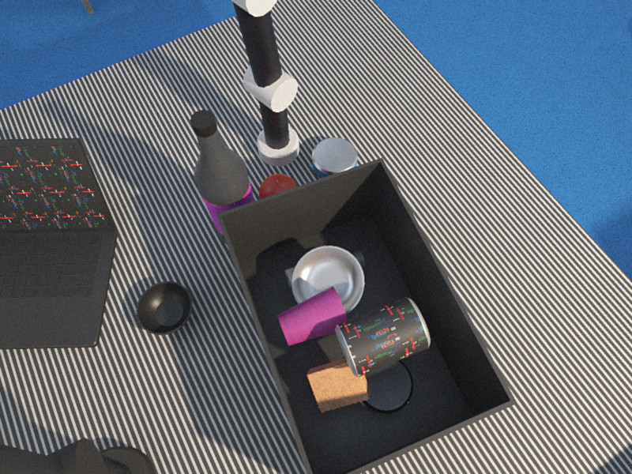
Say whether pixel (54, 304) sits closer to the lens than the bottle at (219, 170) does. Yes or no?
no
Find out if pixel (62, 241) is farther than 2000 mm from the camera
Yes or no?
no
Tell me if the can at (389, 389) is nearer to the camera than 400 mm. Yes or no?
no
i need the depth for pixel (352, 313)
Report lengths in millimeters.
799
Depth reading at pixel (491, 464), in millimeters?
703
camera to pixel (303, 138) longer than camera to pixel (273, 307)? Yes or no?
yes
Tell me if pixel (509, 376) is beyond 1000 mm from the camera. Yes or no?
no
